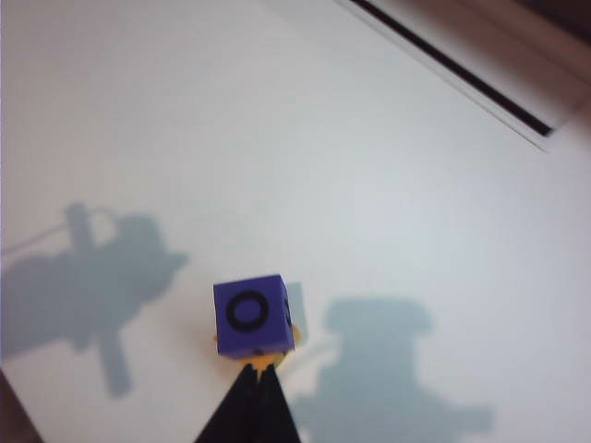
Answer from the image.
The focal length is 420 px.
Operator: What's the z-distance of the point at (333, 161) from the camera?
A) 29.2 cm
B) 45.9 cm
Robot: B)
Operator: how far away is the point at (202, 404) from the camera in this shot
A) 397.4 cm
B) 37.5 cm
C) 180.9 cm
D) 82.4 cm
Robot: B)
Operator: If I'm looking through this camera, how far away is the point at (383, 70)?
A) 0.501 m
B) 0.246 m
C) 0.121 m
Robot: A)
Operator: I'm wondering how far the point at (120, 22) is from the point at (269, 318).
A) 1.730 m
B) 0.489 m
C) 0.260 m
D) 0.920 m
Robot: B)
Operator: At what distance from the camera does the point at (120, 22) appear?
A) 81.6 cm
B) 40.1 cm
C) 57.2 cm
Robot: C)
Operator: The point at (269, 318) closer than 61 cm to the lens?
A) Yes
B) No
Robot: A)
